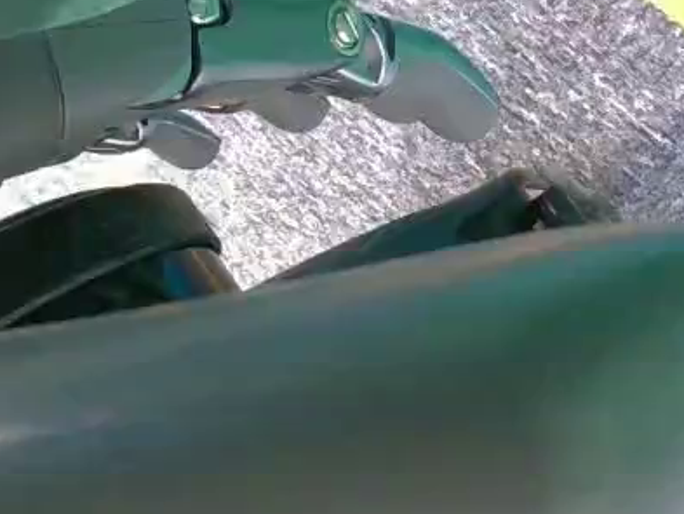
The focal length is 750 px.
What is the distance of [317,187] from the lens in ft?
1.48

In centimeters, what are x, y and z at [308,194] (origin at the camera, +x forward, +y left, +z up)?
(45.4, 2.1, 3.7)

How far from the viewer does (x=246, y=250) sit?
0.47 metres

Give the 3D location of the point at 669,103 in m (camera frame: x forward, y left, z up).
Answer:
(0.383, -0.161, 0.075)

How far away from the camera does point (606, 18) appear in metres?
0.39

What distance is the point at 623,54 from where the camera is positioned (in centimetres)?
38.7

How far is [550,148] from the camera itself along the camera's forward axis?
0.40m

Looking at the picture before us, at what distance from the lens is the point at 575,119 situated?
39.8cm

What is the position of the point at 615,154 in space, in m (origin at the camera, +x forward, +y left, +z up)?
(0.394, -0.139, 0.052)

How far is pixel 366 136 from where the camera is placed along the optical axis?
43.7 cm

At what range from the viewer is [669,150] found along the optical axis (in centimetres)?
38.6

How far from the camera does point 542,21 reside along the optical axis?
39.7 cm
